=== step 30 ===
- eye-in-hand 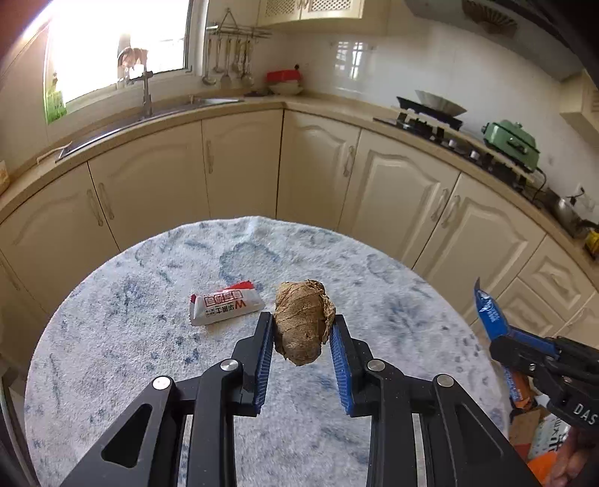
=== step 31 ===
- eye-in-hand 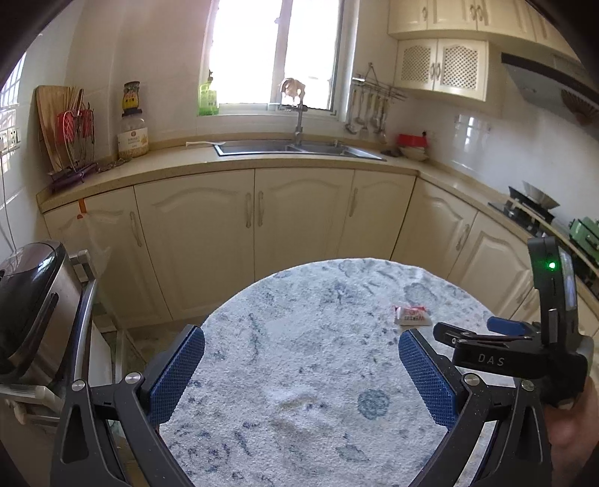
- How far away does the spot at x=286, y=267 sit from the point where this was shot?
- ~113.6 cm
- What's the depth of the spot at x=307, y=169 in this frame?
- ~89.2 cm
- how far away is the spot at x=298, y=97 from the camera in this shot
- ~107.7 cm
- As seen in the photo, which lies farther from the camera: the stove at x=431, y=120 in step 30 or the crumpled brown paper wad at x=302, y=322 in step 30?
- The stove
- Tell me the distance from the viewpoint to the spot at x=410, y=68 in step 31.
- ~109.2 cm
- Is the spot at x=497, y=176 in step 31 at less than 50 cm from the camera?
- No
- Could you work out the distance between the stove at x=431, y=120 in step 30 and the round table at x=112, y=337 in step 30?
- ~101.9 cm
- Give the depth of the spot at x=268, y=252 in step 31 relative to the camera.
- ~104.2 cm
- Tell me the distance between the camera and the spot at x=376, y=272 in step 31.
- ~44.0 cm
